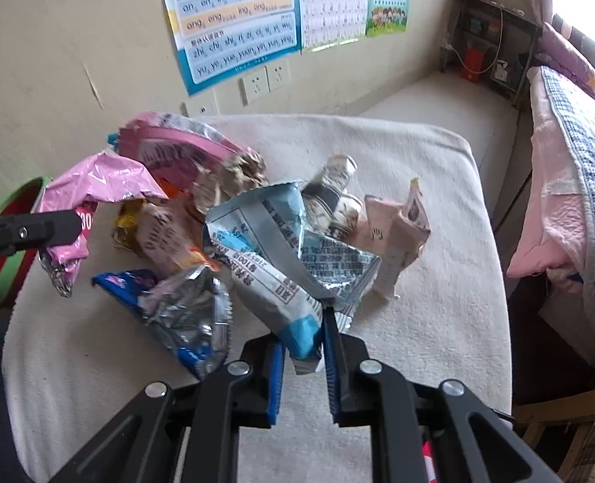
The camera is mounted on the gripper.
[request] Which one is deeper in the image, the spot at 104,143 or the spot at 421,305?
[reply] spot at 104,143
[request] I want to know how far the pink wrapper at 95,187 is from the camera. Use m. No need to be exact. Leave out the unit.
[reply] 0.13
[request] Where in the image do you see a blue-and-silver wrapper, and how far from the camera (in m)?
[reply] 271,245, 0.10 meters
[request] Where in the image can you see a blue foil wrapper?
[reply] 174,302
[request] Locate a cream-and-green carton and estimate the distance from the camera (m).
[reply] no cream-and-green carton in view
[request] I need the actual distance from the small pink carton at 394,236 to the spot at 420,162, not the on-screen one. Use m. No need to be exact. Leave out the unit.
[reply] 0.17
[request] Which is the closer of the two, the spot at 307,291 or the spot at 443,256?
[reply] spot at 307,291
